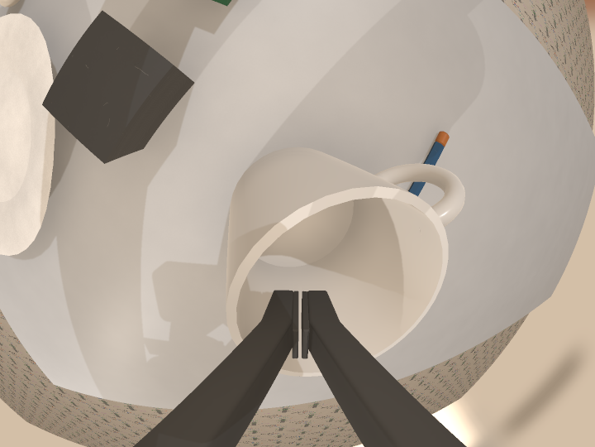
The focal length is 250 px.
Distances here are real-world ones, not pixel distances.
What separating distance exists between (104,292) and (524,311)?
2.557ft

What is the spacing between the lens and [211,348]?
7.29 inches

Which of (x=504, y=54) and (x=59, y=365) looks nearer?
(x=504, y=54)

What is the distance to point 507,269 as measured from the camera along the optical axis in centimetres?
26.6

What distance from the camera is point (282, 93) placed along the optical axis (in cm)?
12.2

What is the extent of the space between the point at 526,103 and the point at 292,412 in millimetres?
2301

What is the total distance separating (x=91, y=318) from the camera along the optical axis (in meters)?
0.147

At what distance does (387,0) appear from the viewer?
0.106 metres

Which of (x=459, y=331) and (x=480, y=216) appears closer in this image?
(x=480, y=216)

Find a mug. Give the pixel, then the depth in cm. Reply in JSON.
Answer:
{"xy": [337, 245], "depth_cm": 16.5}

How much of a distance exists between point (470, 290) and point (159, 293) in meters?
0.335

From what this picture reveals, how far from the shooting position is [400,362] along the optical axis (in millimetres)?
276

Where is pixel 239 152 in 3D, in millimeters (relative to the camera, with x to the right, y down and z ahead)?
(-32, -39, 130)

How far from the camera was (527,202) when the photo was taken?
220mm

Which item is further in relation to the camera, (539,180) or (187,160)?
(539,180)

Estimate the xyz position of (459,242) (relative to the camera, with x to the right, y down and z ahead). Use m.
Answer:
(0.160, 0.019, 0.205)

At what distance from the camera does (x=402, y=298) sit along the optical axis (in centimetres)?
10.2

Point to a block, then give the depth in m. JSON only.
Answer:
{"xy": [114, 90], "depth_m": 0.064}

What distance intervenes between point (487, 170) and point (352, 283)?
0.580 feet
